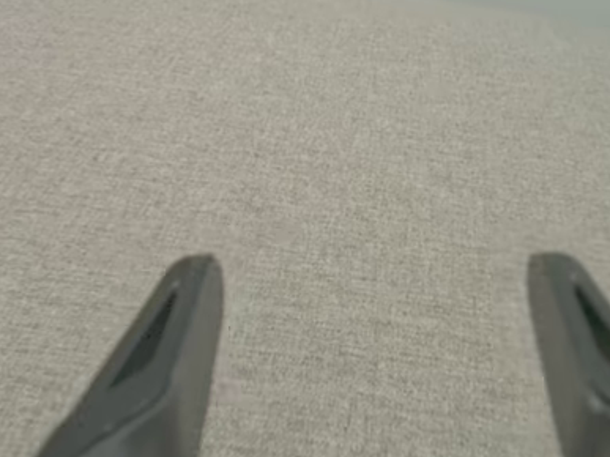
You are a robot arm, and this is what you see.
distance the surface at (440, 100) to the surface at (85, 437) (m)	0.260
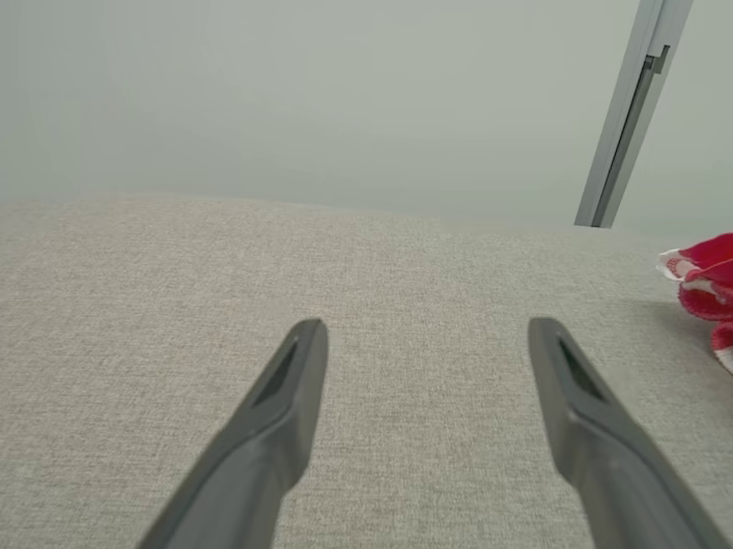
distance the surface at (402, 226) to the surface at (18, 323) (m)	0.247
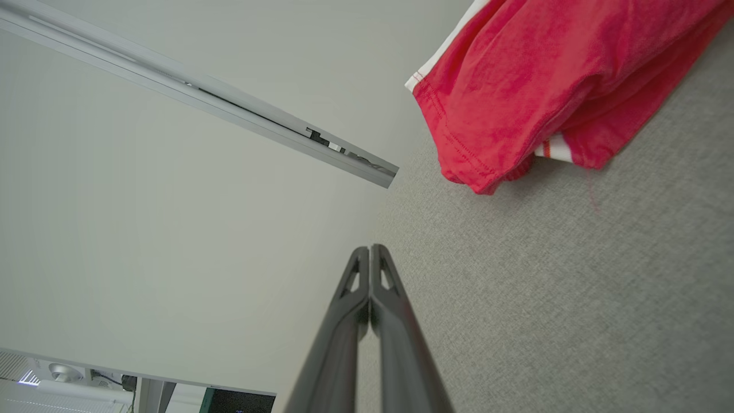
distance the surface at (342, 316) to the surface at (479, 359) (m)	0.165
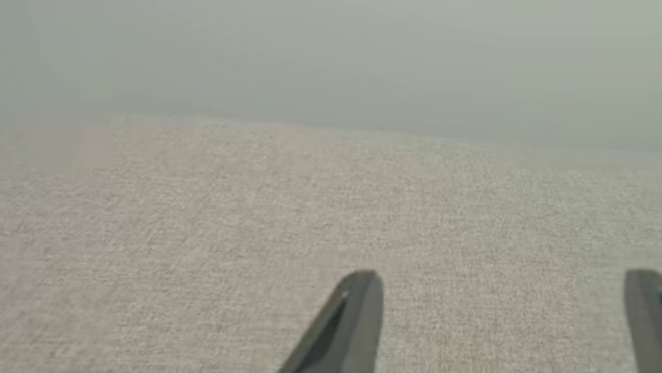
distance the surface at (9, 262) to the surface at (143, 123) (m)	0.159
